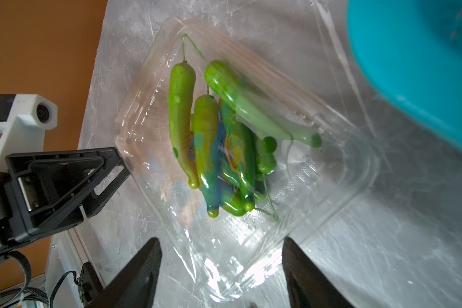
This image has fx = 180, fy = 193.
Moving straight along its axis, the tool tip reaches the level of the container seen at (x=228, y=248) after 62 mm.
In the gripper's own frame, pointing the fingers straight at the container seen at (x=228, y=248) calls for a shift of 7 mm right and 87 mm down.
